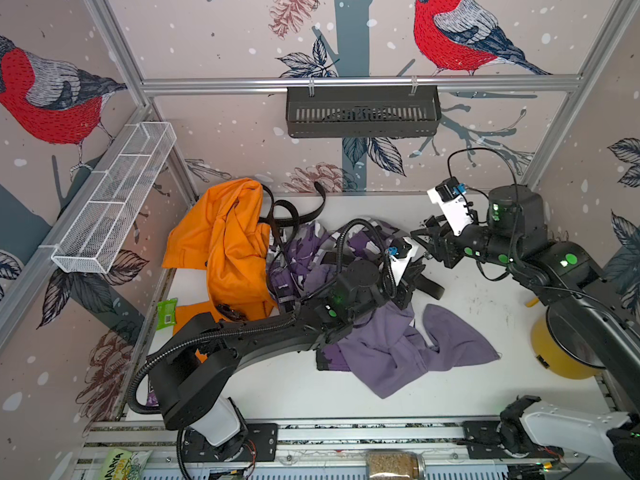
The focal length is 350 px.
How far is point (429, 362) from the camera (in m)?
0.830
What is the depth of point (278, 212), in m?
1.191
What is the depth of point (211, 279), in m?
0.933
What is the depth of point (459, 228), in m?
0.584
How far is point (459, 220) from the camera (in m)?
0.583
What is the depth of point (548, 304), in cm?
47.4
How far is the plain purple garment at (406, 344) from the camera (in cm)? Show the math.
Real size ~ 34.9 cm
Edge pixels: (344, 367), (468, 321)
Size in the image = sqrt((468 - 344)**2 + (367 - 321)**2) = 132 px
Depth = focal length * real size / size in the image = 350 * 34.9 / 132 = 92.5 cm
